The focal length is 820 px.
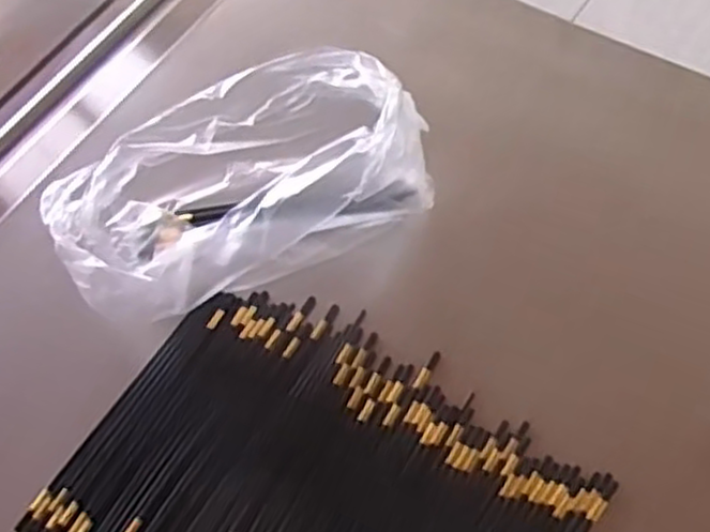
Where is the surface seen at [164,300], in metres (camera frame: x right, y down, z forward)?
(-0.174, 0.031, 0.742)

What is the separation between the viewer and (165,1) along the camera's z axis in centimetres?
102.4

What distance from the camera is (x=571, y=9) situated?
186.6cm

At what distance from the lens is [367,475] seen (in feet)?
2.257

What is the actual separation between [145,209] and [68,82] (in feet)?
0.785

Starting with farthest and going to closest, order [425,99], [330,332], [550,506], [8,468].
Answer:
[8,468] > [425,99] > [330,332] > [550,506]

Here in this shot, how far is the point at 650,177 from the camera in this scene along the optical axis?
3.064 feet

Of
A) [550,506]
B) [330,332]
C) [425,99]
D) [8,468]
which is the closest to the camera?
[550,506]

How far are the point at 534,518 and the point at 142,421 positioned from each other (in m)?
0.337

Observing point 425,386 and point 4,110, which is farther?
point 4,110

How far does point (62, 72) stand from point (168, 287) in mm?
372

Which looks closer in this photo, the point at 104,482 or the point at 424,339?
the point at 104,482

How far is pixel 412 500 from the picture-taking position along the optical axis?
67.8 centimetres

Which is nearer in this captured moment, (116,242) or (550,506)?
(550,506)

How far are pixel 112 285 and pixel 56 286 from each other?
239mm

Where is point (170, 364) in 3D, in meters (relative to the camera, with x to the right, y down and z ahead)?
(-0.167, 0.088, 0.741)

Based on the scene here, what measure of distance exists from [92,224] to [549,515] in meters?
0.469

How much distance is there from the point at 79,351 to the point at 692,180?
2.483 ft

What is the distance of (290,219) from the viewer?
0.716 m

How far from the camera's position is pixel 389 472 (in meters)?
0.687

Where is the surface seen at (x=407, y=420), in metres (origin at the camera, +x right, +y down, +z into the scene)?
(0.044, 0.130, 0.707)

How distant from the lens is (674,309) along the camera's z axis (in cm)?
94.1

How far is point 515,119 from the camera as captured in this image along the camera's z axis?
0.950m
